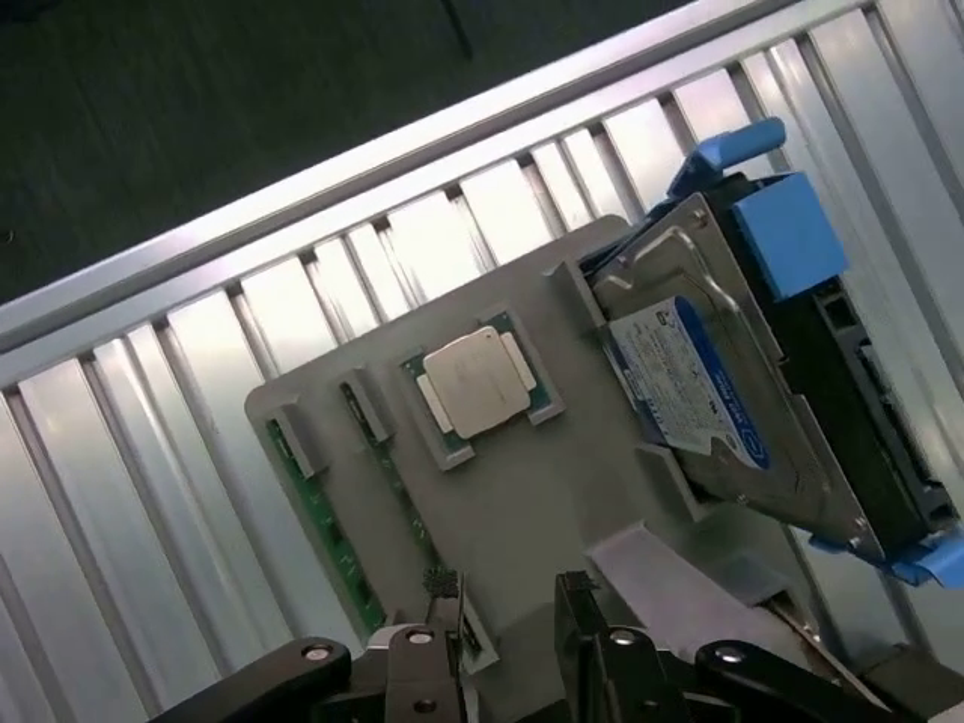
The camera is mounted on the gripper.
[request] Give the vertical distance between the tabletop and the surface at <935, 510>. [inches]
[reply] 6
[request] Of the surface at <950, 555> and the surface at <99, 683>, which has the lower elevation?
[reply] surface at <99, 683>
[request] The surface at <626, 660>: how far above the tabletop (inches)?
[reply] 8
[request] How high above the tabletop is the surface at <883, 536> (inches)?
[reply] 6
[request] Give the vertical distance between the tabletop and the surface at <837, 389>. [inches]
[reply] 6
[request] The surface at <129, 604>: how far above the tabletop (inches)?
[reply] 0
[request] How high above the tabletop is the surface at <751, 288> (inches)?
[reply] 6
